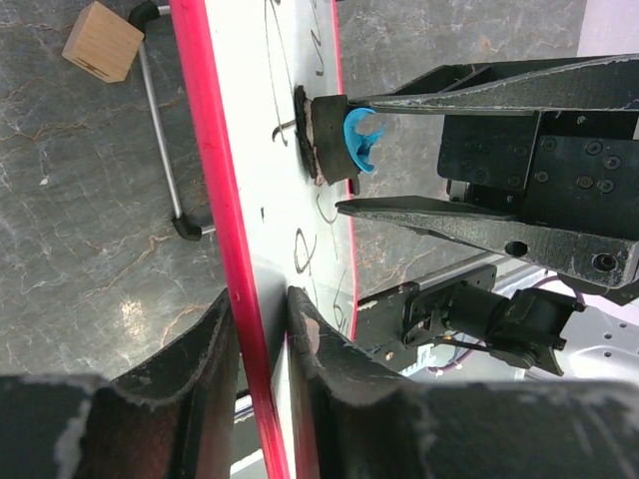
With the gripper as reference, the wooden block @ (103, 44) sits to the left.
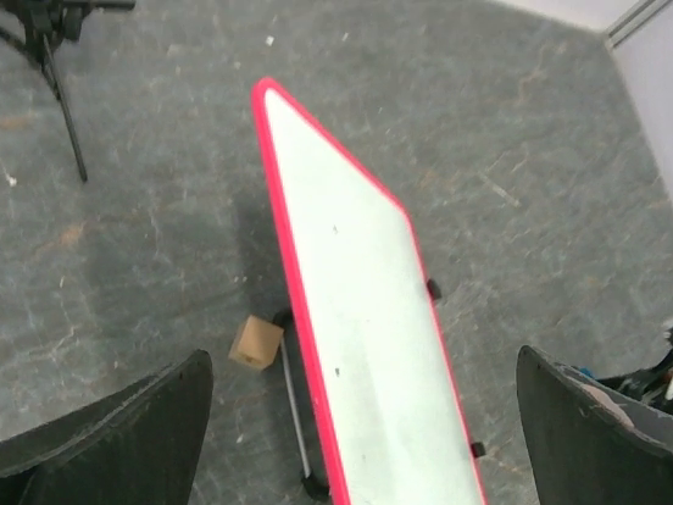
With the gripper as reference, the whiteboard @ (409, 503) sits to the right.
